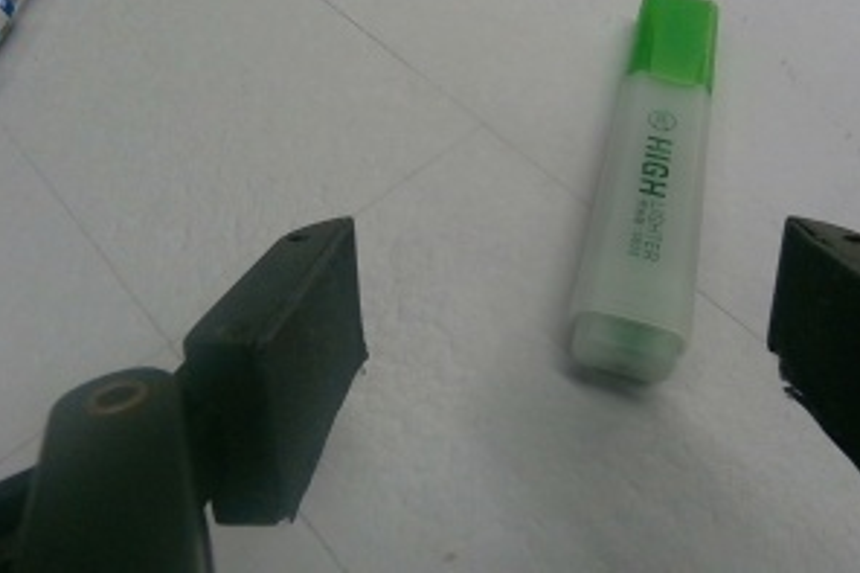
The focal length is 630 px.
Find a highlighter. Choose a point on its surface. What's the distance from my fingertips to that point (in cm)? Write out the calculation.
Where the fingertips would meet: pixel (560, 260), depth: about 11.2 cm
Highlighter: pixel (649, 210), depth: about 14.3 cm
Ahead = object depth - fingertip depth = 14.3 - 11.2 = 3.1 cm
Right of the fingertips: about 2.3 cm
Down from the fingertips: about -0.9 cm
Total distance = sqrt(ahead^2 + right^2 + down^2) = sqrt(3.1^2 + 2.3^2 + (-0.9)^2) = 4.0 cm
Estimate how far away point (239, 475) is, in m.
0.07
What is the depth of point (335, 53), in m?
0.18
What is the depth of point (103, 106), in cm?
16.9
